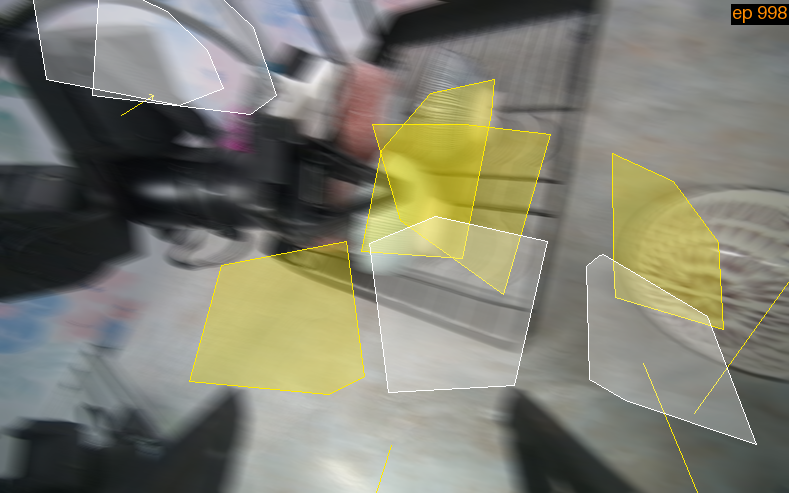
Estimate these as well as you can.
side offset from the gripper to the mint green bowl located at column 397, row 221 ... 14mm to the right
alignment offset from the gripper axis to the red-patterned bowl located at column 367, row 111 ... 15mm to the left and 76mm up
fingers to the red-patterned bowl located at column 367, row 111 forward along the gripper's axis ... 291mm
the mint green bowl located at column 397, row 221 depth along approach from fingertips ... 150mm
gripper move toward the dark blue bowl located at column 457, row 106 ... 77mm to the right, 82mm up and 240mm forward
